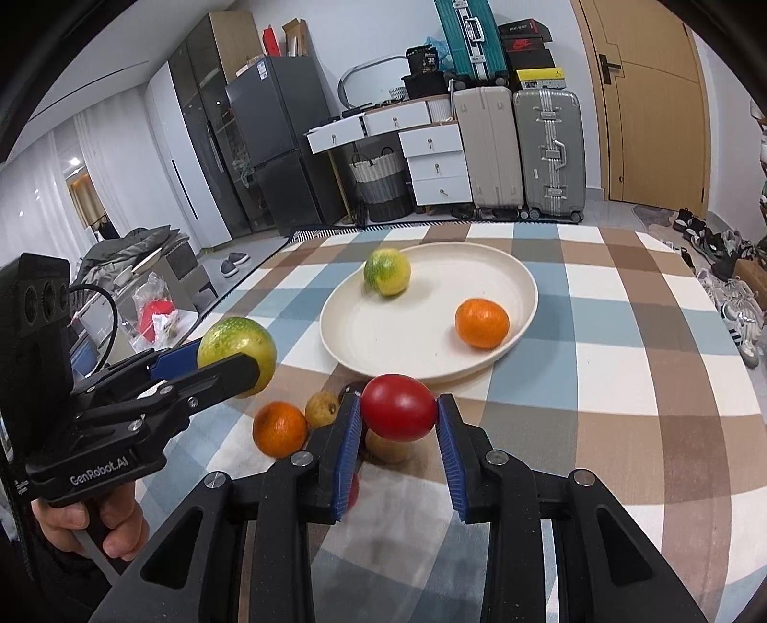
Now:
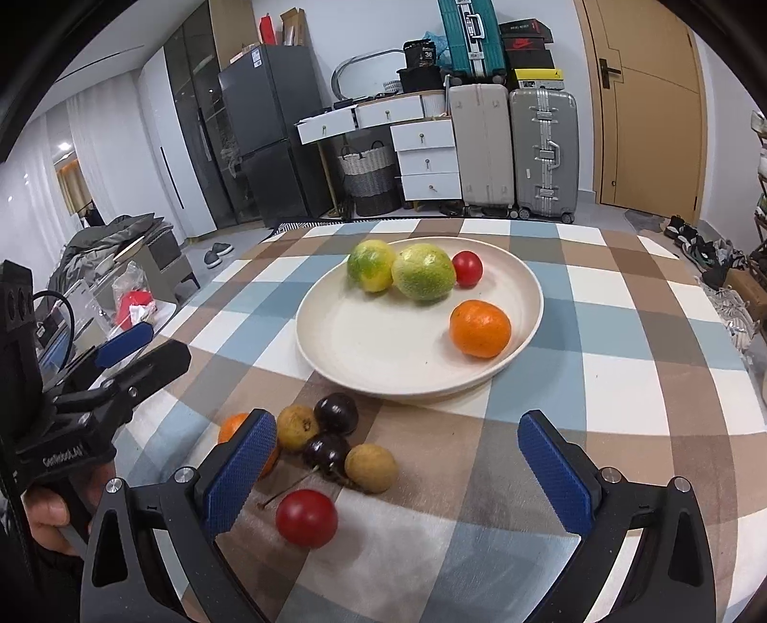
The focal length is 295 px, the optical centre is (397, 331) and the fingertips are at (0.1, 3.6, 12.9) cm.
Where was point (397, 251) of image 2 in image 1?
[409, 258]
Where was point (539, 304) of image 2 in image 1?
[534, 300]
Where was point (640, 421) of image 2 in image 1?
[630, 402]
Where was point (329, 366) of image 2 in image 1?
[351, 359]
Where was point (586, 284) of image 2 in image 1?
[583, 280]
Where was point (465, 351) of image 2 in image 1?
[469, 342]
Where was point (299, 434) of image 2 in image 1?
[326, 416]
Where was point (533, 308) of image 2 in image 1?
[529, 304]
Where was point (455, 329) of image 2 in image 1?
[460, 323]
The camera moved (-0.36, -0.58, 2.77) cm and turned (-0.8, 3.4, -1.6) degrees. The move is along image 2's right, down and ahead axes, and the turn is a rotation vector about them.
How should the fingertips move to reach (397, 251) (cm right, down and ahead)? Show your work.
Match in image 1: (409, 258)
Lens distortion: small
With the camera's turn undone = (409, 258) rotated by (0.8, -3.4, 1.6) degrees = (394, 254)
Parallax in x = 394 − 397 = -3 px, too small to triangulate
Estimated depth ≈ 27.6 cm
Right of the camera ≈ 0.0 cm
Down from the camera ≈ -7.7 cm
Offset = (right, down, depth) − fingertips = (0.0, -7.7, 27.6) − (0.1, 3.6, 12.9) = (-0.1, -11.3, 14.7) cm
Would the fingertips close on that exact spot? no
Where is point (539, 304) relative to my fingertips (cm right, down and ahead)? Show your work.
Match in image 1: (534, 300)
Lens distortion: small
With the camera's turn undone = (534, 300) rotated by (0.8, -3.4, 1.6) degrees = (514, 300)
Parallax in x = 514 − 539 = -25 px
Pixels from centre = 514 − 397 = 117 px
Depth = (focal length × move right − pixels from centre × move ahead) / parallax = (295 × (-0.36) − 117 × 2.77) / (-25) = (-106.2 − 324.09) / (-25) = -430.29 / (-25) = 17.2 cm
Right of the camera ≈ 9.0 cm
Down from the camera ≈ -1.7 cm
Offset = (right, down, depth) − fingertips = (9.0, -1.7, 17.2) − (0.1, 3.6, 12.9) = (8.9, -5.3, 4.3) cm
Would the fingertips close on that exact spot? no
